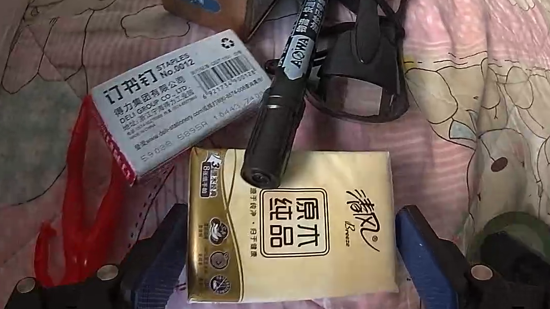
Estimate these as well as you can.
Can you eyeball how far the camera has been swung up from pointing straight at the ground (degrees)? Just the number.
19

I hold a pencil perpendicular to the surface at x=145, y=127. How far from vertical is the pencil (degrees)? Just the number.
16

